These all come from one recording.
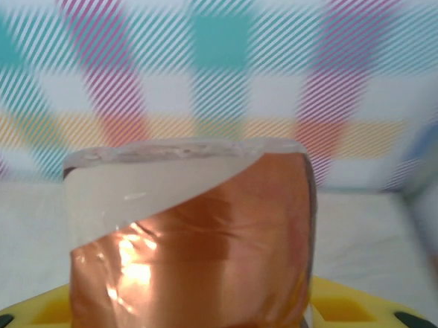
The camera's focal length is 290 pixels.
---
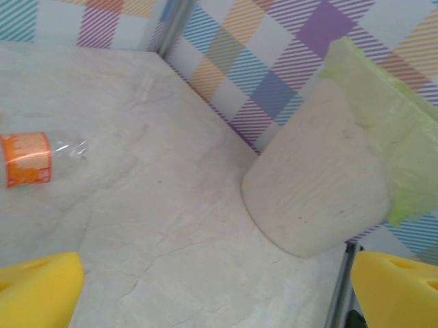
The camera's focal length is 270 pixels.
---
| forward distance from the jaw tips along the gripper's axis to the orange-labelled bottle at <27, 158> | 18.7 cm |
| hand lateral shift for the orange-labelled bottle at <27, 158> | 19.7 cm to the left |
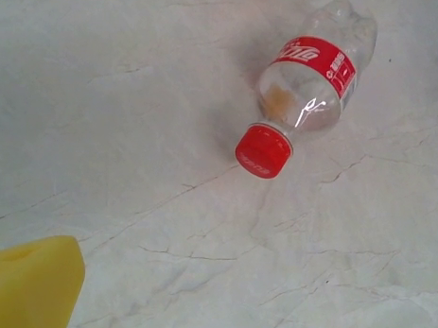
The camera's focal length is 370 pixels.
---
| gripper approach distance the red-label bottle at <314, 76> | 15.1 cm |
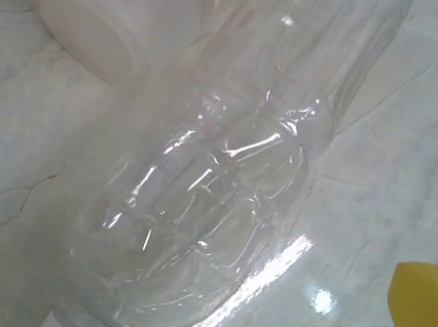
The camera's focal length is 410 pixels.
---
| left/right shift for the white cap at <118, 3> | 2.3 cm to the left |
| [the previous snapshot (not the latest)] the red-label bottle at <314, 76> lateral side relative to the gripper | Right |
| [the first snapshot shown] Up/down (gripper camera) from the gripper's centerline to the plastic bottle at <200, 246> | Up |
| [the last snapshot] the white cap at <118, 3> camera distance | 13.6 cm |
